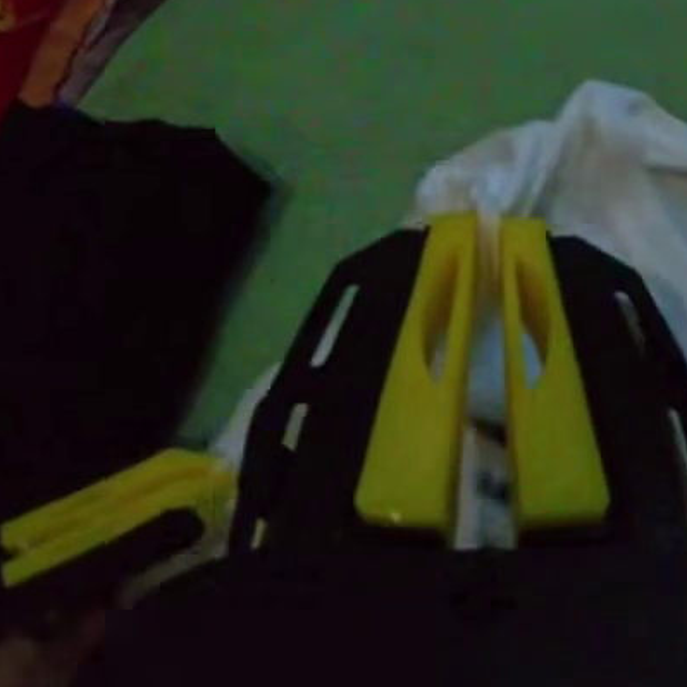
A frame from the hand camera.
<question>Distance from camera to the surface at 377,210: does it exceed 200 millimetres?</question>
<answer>Yes.</answer>
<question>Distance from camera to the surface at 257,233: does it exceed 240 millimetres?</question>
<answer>Yes.</answer>
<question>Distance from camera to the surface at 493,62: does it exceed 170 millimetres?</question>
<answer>Yes.</answer>
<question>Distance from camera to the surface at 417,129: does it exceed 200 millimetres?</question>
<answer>Yes.</answer>
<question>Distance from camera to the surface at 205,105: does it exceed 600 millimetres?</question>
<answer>No.</answer>
